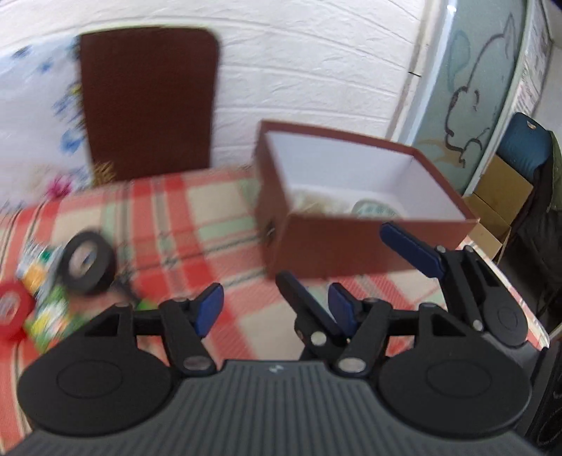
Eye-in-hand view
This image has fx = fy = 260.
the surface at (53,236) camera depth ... 254 mm
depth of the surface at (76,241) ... 232 mm
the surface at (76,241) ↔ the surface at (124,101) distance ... 206 mm
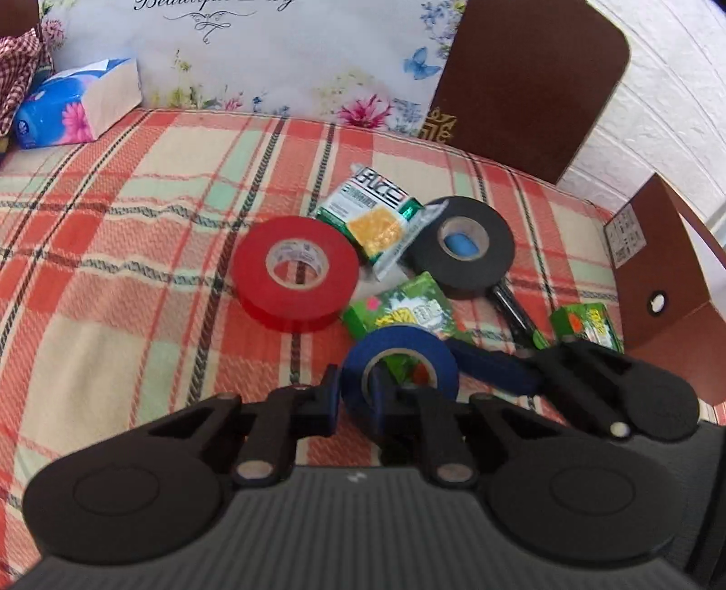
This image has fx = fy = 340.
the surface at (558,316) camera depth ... 232 mm
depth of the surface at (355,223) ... 212 mm
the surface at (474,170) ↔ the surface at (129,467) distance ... 357 mm
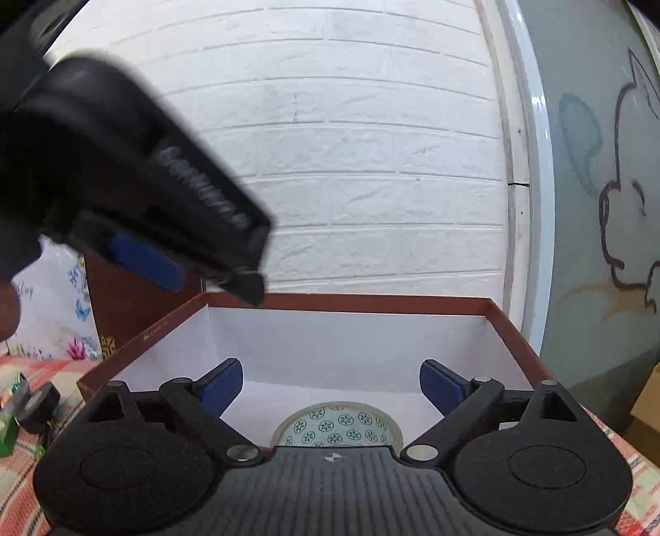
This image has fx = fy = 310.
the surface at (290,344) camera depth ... 303 mm
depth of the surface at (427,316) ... 271 mm
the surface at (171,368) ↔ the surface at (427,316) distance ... 240 mm
